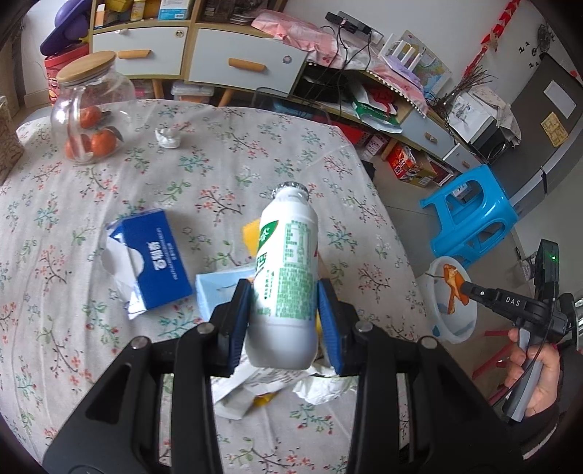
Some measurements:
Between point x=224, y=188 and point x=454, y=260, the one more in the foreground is point x=224, y=188.
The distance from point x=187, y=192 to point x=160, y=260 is 10 cm.
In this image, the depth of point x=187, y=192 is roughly 24 cm.
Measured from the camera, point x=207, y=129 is 31 cm away.
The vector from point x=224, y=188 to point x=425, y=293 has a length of 38 cm.
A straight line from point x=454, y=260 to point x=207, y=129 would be 55 cm long.
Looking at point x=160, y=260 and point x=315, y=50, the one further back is point x=315, y=50.
